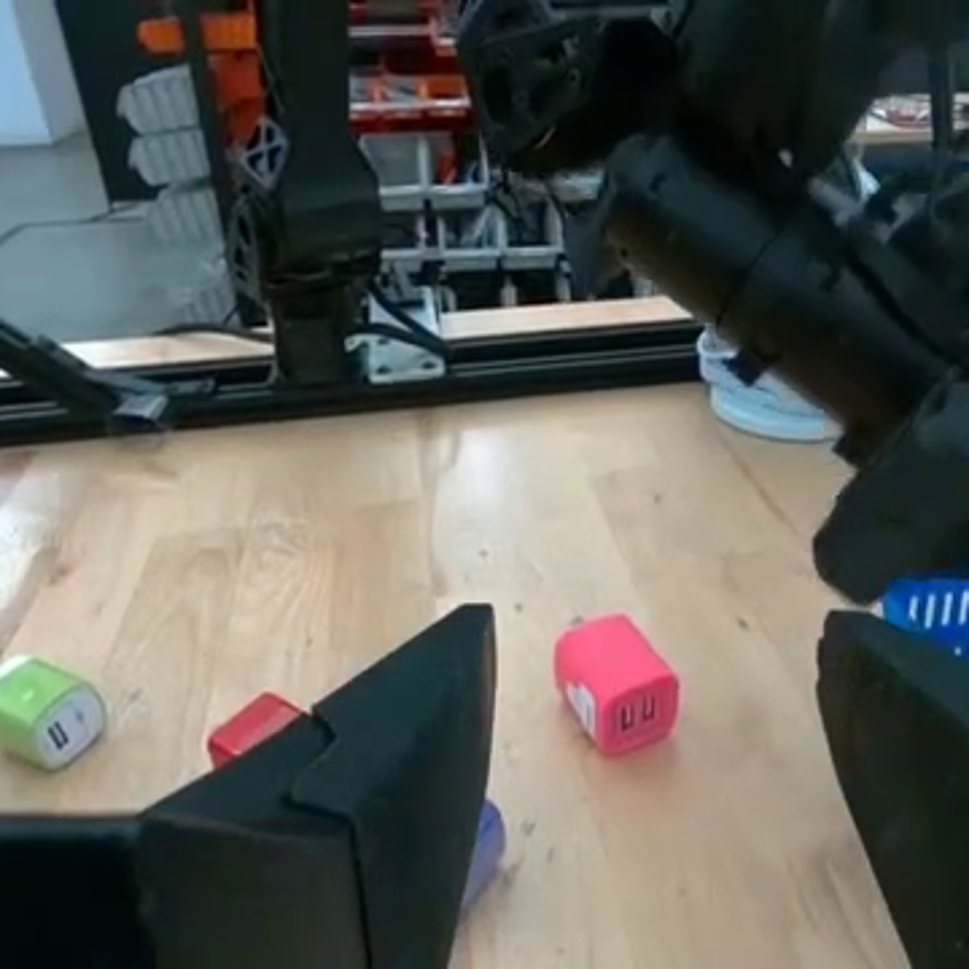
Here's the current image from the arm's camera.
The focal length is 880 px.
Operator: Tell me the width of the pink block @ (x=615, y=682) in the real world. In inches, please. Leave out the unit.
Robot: 1.4
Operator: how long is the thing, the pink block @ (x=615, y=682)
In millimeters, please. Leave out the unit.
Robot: 52
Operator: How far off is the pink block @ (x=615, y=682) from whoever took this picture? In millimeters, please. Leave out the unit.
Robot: 311
